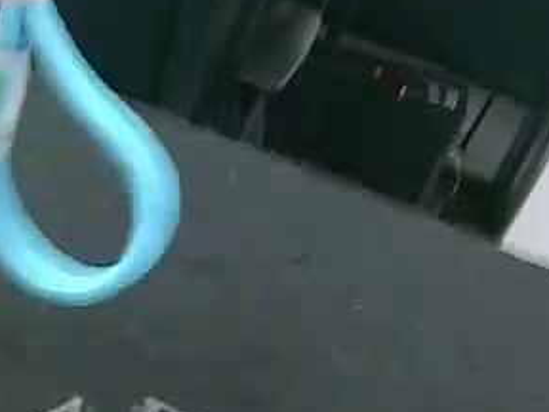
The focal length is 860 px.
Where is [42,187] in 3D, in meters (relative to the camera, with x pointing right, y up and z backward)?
(-0.102, 0.008, -0.372)

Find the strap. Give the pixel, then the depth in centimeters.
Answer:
(77, 187), 37.9 centimeters

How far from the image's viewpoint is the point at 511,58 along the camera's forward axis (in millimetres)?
1472

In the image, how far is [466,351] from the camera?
352 mm

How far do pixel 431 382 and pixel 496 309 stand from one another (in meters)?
0.07

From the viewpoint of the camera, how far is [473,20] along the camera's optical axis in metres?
1.45

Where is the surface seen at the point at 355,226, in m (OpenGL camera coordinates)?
(0.038, -0.010, -0.407)

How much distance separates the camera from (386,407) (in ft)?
1.02

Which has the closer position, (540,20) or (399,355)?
(399,355)

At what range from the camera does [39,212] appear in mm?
357

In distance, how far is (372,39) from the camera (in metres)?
1.49

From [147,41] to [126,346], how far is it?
48.4 centimetres

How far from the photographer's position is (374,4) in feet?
4.78

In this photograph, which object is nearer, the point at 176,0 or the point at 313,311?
the point at 313,311

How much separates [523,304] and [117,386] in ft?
0.64

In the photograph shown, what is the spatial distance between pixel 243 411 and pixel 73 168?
0.510 ft

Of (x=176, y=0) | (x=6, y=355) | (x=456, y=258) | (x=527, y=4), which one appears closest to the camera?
(x=6, y=355)

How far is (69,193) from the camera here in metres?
0.37
